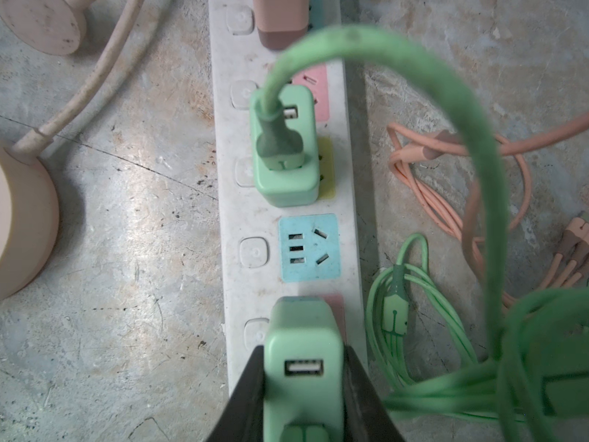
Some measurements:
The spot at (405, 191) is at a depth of 17 centimetres.
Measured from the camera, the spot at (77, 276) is 17 centimetres away.
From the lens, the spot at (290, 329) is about 8 centimetres away.
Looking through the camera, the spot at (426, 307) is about 17 centimetres away.
